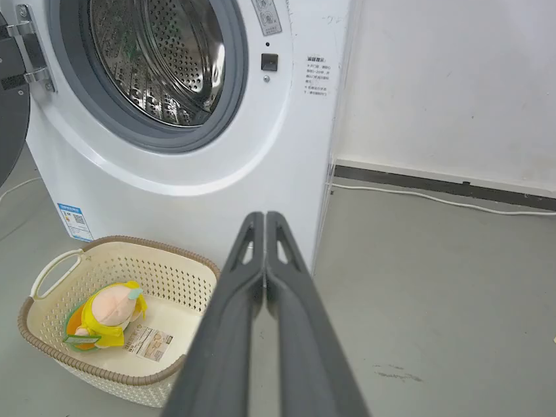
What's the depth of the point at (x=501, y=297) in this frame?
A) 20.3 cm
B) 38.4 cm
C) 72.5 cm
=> C) 72.5 cm
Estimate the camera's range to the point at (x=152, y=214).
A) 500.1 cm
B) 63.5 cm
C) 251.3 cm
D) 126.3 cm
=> B) 63.5 cm
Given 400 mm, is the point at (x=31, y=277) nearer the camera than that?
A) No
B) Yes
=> A) No
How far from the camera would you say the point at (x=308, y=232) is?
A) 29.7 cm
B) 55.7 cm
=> B) 55.7 cm
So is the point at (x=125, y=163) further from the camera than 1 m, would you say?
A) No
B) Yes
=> A) No
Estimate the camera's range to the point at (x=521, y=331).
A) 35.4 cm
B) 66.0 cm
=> B) 66.0 cm
